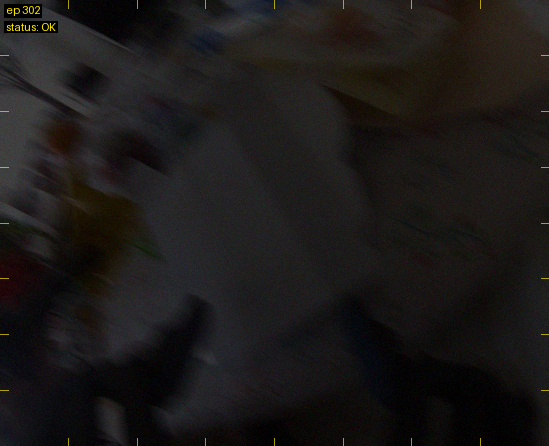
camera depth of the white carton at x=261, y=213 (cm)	11.2
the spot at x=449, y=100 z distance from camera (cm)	9.0
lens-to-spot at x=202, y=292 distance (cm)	13.1
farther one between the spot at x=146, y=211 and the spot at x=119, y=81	spot at x=119, y=81
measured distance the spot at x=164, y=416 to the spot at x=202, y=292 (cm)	18.6
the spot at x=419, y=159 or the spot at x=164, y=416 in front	spot at x=419, y=159
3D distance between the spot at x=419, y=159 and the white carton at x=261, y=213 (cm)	8.7
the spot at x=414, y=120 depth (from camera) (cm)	10.5
